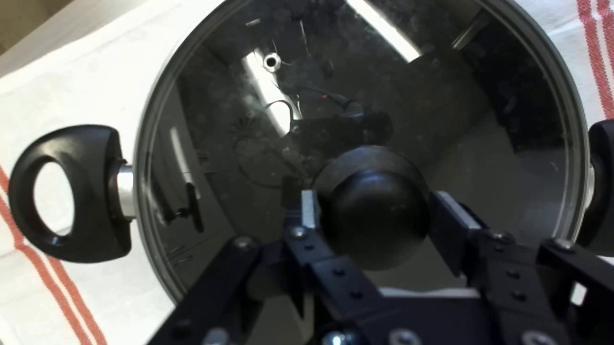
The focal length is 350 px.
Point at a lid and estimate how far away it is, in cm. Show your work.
Pixel: (301, 79)
Endpoints: (136, 160), (575, 93)
Span in pixels = sqrt((575 - 136)^2 + (160 - 93)^2) = 444 px
Physical span ≈ 23.4 cm
Distance from the camera = focal length * physical span / span in pixels = 350 * 23.4 / 444 = 18.4 cm
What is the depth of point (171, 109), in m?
0.189
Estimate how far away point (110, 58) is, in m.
0.294
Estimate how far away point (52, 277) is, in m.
0.334
